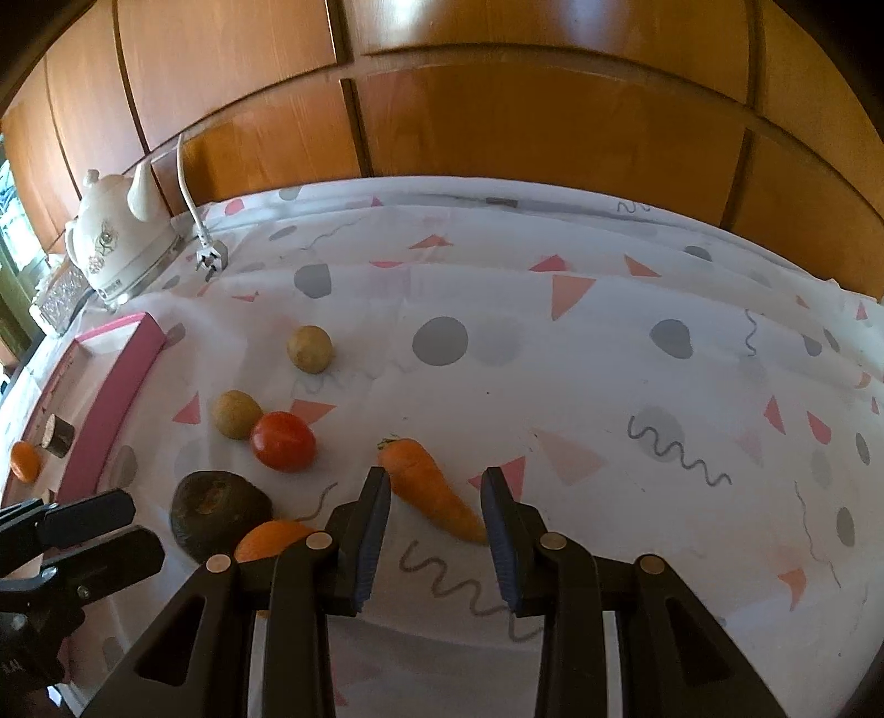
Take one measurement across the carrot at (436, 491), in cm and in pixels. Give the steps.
Physical span ≈ 1.7 cm
Opposite edges: (414, 509), (448, 482)
Span in pixels = sqrt((448 - 414)^2 + (509 - 482)^2) = 43 px
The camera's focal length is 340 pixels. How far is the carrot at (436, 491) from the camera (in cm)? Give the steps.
Distance = focal length * physical span / span in pixels = 340 * 1.7 / 43 = 13.4 cm
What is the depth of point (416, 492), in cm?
12.6
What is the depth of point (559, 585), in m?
0.061
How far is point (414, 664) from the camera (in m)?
0.092
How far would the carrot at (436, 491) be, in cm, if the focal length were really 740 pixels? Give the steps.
Distance = focal length * physical span / span in pixels = 740 * 1.7 / 43 = 29.3 cm
